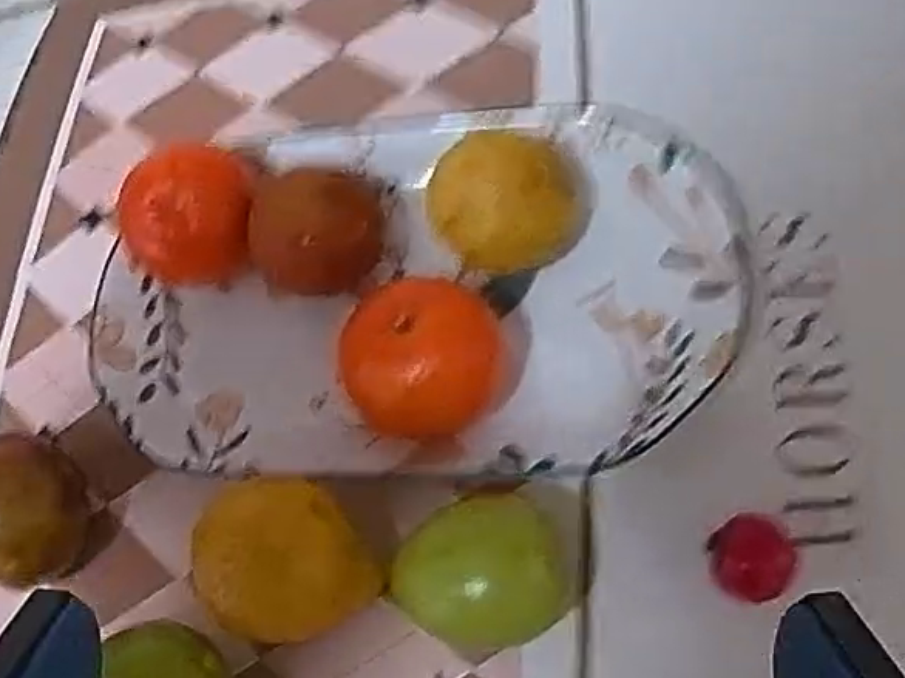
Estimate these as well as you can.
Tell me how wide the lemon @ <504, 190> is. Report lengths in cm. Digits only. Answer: 5.6
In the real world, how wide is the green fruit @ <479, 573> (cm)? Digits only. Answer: 5.6
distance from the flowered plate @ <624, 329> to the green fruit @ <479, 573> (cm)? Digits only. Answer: 11.8
